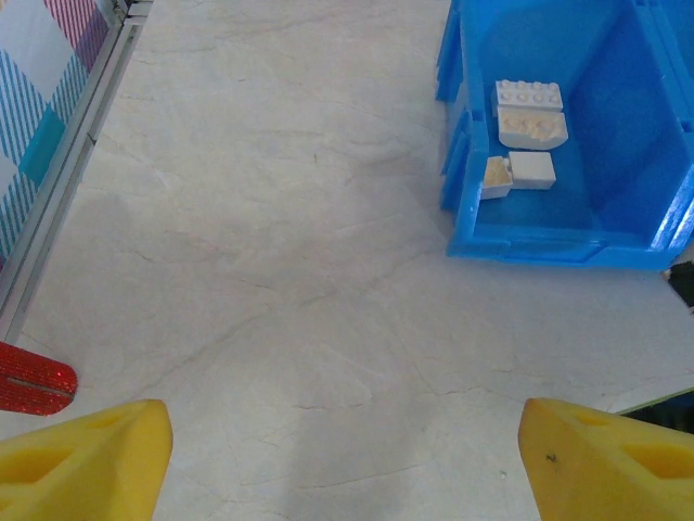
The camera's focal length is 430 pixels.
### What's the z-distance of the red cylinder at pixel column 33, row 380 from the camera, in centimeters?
27.4 cm.

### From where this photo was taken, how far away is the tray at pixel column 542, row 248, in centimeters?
31.8 cm.

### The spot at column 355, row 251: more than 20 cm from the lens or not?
Yes.

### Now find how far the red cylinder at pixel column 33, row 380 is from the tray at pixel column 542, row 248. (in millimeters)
365 mm.

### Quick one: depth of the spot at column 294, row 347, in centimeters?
33.3 cm.

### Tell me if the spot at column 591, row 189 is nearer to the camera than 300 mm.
No.

